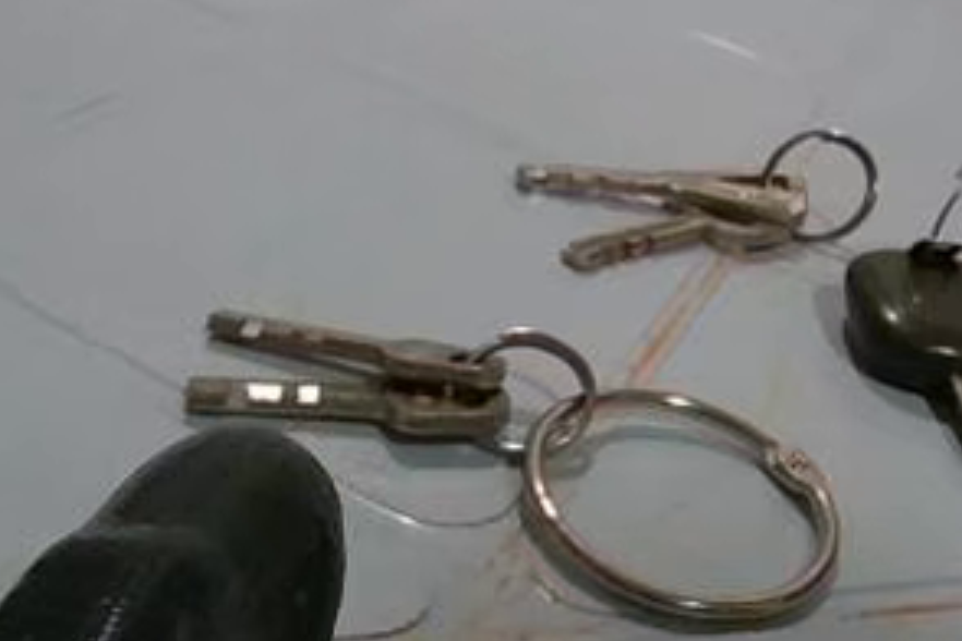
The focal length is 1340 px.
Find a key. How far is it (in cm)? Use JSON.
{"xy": [404, 413], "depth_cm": 17.4}
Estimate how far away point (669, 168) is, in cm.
27.6
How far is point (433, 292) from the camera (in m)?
0.21
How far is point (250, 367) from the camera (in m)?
0.18
